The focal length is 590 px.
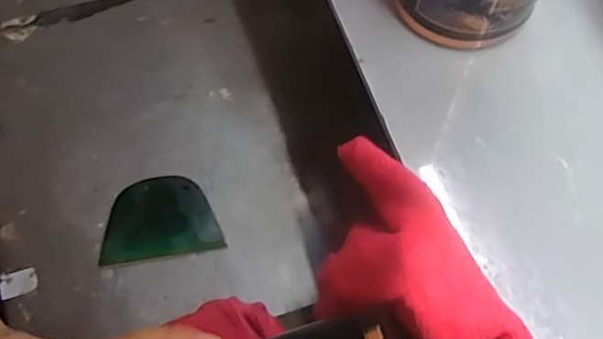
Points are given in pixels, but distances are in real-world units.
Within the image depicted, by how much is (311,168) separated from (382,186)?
126 mm

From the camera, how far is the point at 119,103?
0.45m

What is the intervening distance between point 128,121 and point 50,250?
108 mm

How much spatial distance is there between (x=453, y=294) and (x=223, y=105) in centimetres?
26.0

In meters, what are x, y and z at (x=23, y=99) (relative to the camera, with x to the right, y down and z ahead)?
(-0.208, -0.052, 0.442)

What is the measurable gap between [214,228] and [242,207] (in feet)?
0.08

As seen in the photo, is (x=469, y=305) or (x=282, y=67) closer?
(x=469, y=305)

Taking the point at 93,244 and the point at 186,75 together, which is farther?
the point at 186,75

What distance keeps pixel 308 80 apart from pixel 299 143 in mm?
55

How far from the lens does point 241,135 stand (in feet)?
1.45

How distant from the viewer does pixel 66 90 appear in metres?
0.45

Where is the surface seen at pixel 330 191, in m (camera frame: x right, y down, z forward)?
(0.020, 0.015, 0.416)

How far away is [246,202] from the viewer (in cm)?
41.8

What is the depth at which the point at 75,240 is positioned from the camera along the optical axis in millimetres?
399

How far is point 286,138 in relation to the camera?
0.44m

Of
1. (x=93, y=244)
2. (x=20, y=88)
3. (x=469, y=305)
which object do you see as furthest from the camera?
(x=20, y=88)

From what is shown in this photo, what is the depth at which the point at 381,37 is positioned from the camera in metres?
0.36

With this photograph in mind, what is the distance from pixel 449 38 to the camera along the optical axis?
1.061 ft

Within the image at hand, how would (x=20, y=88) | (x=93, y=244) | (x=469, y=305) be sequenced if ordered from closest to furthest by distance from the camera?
1. (x=469, y=305)
2. (x=93, y=244)
3. (x=20, y=88)

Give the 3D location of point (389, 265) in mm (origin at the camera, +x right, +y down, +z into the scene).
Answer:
(38, 42, 260)

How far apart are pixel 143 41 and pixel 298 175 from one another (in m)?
0.17

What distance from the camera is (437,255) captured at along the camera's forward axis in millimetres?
250

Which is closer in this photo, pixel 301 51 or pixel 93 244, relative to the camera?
pixel 93 244
